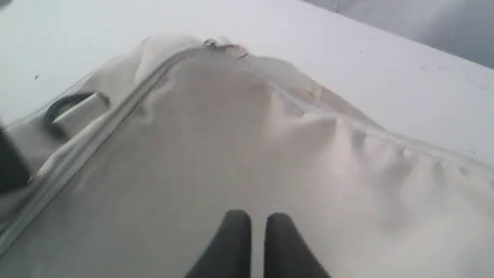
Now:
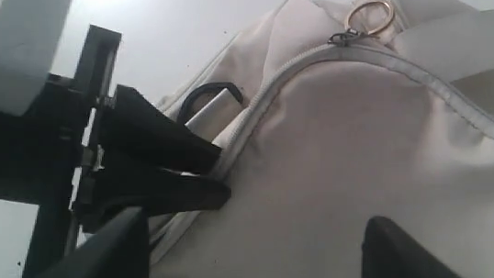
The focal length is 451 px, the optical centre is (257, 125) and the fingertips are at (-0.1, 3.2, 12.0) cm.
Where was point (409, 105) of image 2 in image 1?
[255, 98]
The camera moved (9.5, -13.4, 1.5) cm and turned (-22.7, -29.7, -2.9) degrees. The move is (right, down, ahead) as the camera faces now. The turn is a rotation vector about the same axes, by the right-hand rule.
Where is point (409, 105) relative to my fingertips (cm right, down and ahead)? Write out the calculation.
In image 1: (255, 98)
Lens distortion: small
Corrected for the turn = (255, 98) rotated by (22.7, 29.7, 2.9) degrees = (540, -115)
Shift in y = -115 - 105 = -220 px
Pixels from centre = -115 - 125 = -240 px
Depth = (focal length × move down - pixels from centre × move ahead) / shift = (451 × (-13.4) - (-240) × 1.5) / (-220) = (-6043.4 - (-360)) / (-220) = -5683.4 / (-220) = 25.8 cm
Right of the camera = (x - centre x) × depth / focal length = (409 - 257) × 25.8 / 451 = 8.7 cm
Down from the camera = (y - centre y) × depth / focal length = (105 - 125) × 25.8 / 451 = -1.1 cm
From the fingertips = (right, down, depth) - fingertips = (8.7, -1.1, 25.8) - (-0.1, 3.2, 12.0) = (8.8, -4.3, 13.8) cm
Would closing now pinch that exact spot? no
